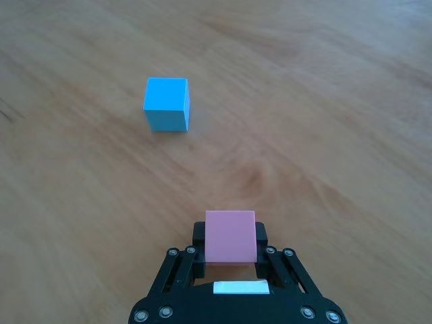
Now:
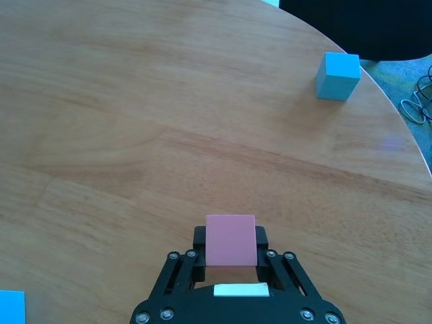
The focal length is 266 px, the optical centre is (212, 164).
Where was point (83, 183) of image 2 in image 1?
[245, 45]
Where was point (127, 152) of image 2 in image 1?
[285, 34]
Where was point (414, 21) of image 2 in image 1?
out of view
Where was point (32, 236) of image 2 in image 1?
[199, 69]
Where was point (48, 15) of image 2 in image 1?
out of view
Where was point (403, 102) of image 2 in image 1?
out of view
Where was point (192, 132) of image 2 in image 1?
[347, 35]
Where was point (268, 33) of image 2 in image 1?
out of view
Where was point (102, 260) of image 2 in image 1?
[253, 102]
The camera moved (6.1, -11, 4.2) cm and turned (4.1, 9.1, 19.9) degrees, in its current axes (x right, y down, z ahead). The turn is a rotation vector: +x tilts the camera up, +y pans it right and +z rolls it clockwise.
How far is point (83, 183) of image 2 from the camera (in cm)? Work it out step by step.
Match in image 1: (245, 45)
Lens distortion: small
With the camera's turn undone = (245, 45) rotated by (-4.1, -9.1, -19.9) degrees = (165, 70)
Disparity in y = 70 − 183 = -113 px
Pixels from centre = 70 − 164 = -94 px
Depth = (focal length × move down − pixels from centre × move ahead) / disparity = (266 × (-11) − (-94) × 4.2) / (-113) = (-2926 − (-394.8)) / (-113) = -2531.2 / (-113) = 22.4 cm
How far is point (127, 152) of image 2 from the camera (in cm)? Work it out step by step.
Match in image 1: (285, 34)
Lens distortion: small
With the camera's turn undone = (285, 34) rotated by (-4.1, -9.1, -19.9) degrees = (198, 49)
Disparity in y = 49 − 152 = -103 px
Pixels from centre = 49 − 164 = -115 px
Depth = (focal length × move down − pixels from centre × move ahead) / disparity = (266 × (-11) − (-115) × 4.2) / (-103) = (-2926 − (-483)) / (-103) = -2443 / (-103) = 23.7 cm
